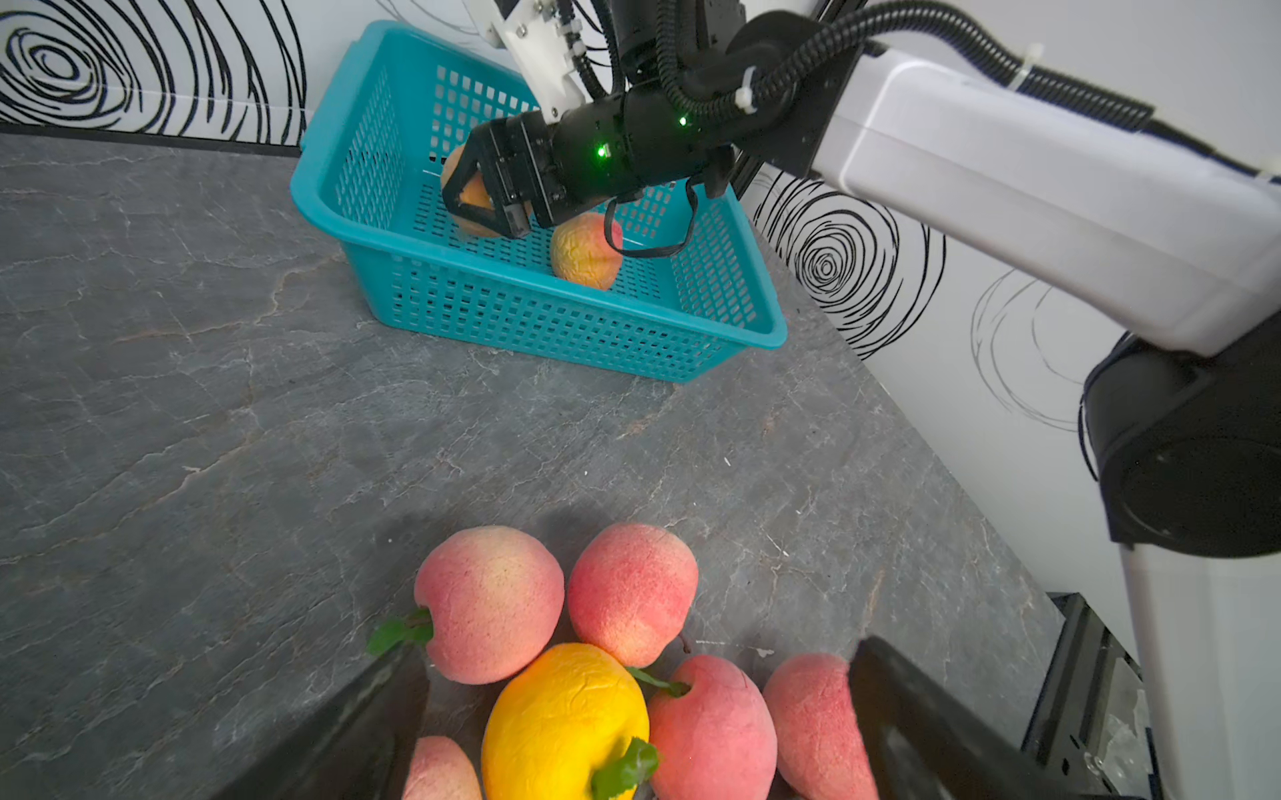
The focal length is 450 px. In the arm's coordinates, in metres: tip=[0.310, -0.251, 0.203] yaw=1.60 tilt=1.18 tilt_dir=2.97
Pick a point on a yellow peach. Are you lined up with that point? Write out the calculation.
Yellow peach: pixel (564, 721)
Where the gripper would land, going straight down: (492, 724)
Offset right in the picture: about 0.027 m
Offset up in the picture: about 0.000 m
Picture right, in the arm's axes = (cos(yaw), sin(yaw)) = (cos(1.60), sin(1.60)) = (-0.029, 1.000)
Picture up, in the arm's axes = (-sin(yaw), cos(yaw)) = (-1.000, -0.029)
Move = offset right * picture right + offset up * picture up = 0.027 * (-0.029, 1.000) + 0.000 * (-1.000, -0.029) = (-0.001, 0.027) m
New position = tip + move = (0.310, -0.251) + (-0.001, 0.027) = (0.309, -0.224) m
Distance to move = sqrt((-0.001)^2 + 0.027^2) = 0.027 m
Lined up (within 0.02 m)? 0.027 >= 0.02, so no
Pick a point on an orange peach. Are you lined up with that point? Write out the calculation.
Orange peach: pixel (474, 201)
Where the gripper would land, going straight down: (492, 724)
Offset right in the picture: about -0.079 m
Offset up in the picture: about 0.306 m
Picture right, in the arm's axes = (cos(yaw), sin(yaw)) = (cos(1.60), sin(1.60)) = (-0.029, 1.000)
Picture up, in the arm's axes = (-sin(yaw), cos(yaw)) = (-1.000, -0.029)
Move = offset right * picture right + offset up * picture up = -0.079 * (-0.029, 1.000) + 0.306 * (-1.000, -0.029) = (-0.304, -0.088) m
New position = tip + move = (0.310, -0.251) + (-0.304, -0.088) = (0.006, -0.339) m
Distance to move = sqrt((-0.304)^2 + (-0.088)^2) = 0.316 m
Lined up (within 0.02 m)? 0.316 >= 0.02, so no
